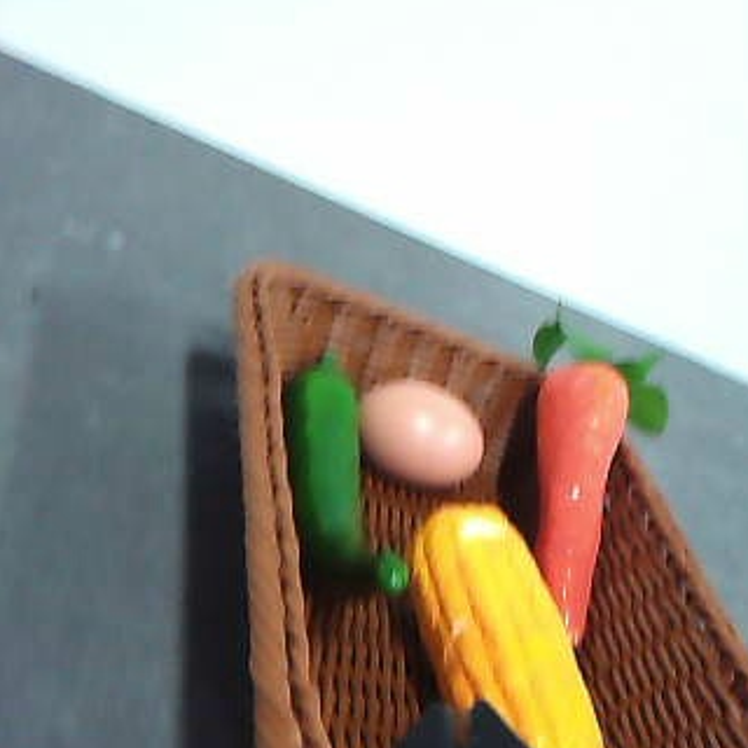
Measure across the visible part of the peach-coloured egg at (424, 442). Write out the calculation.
True span ≈ 4.6 cm
Opposite edges: (424, 382), (424, 487)
Span in the image = 487 - 382 = 105 px
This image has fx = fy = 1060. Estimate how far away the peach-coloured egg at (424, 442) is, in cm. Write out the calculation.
Distance = focal length × true span / span in the image = 1060 × 4.6 / 105 = 46.4 cm
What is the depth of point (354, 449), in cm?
40.7
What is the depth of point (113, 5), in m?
0.651
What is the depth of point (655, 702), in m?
0.392
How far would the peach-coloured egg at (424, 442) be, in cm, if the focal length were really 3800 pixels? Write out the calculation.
Distance = focal length × true span / span in the image = 3800 × 4.6 / 105 = 166.5 cm
